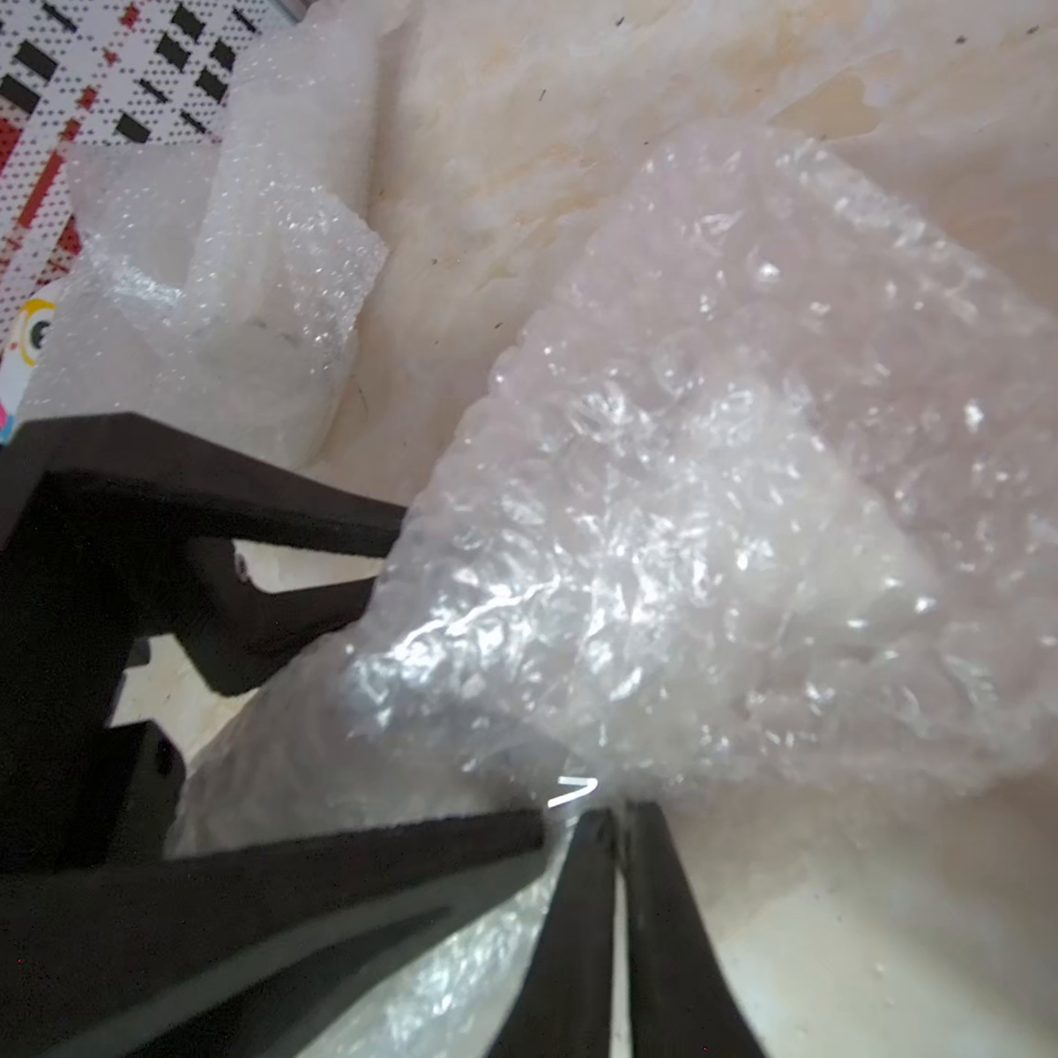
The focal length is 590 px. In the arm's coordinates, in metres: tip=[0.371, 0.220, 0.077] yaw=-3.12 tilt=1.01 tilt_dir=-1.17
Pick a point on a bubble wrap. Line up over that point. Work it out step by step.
Bubble wrap: at (223, 277)
Going straight down, the gripper lands at: (754, 846)
Error right in the image ≈ -0.226 m
Error up in the image ≈ 0.233 m
Image right, in the arm's axes = (cos(yaw), sin(yaw)) = (cos(-3.12), sin(-3.12)) = (-1.000, -0.022)
Image up, in the arm's axes = (-sin(yaw), cos(yaw)) = (0.022, -1.000)
Move = error right * image right + error up * image up = -0.226 * (-1.000, -0.022) + 0.233 * (0.022, -1.000) = (0.231, -0.228) m
New position = tip + move = (0.371, 0.220) + (0.231, -0.228) = (0.602, -0.008) m
Distance to move = sqrt(0.231^2 + (-0.228)^2) = 0.325 m
Lined up before moving (within 0.02 m)? 0.325 >= 0.02, so no
